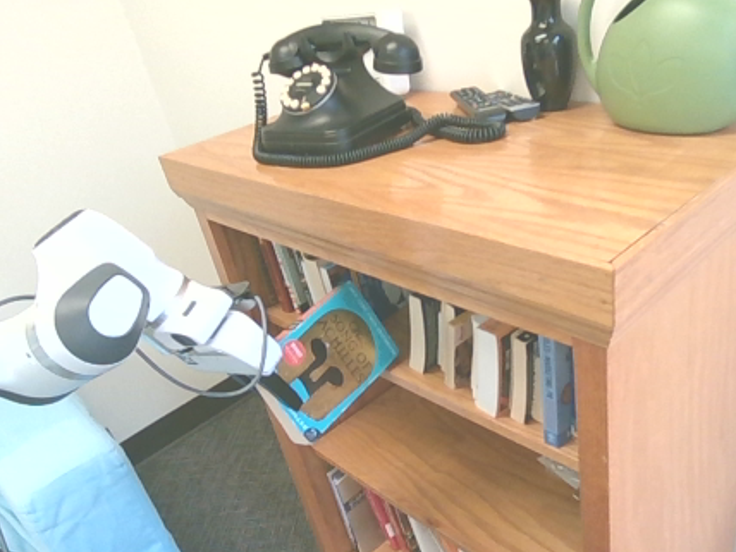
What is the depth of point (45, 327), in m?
0.642
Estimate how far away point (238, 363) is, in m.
0.785
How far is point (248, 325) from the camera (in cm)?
75.4
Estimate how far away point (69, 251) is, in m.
0.676
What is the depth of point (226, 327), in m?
0.745
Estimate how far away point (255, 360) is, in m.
0.755
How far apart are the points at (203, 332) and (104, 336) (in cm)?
10.2
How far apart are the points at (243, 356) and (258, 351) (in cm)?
1.9
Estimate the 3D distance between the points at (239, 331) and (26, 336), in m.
0.202
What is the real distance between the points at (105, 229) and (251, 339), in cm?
18.7
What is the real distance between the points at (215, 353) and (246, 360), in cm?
7.1
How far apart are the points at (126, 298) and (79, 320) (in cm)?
5.3
